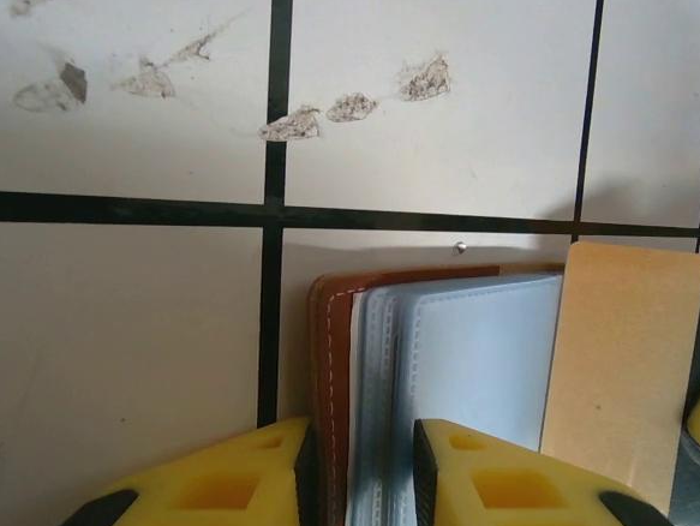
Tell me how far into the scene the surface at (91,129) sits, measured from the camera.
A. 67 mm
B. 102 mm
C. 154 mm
A
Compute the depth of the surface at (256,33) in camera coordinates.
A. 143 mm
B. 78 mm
B
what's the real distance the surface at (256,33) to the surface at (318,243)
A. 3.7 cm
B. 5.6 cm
A
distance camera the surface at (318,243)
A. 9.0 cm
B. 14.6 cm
A
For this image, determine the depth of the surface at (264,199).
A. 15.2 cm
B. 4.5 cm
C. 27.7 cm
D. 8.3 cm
D
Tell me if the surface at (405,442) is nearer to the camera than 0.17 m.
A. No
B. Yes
B
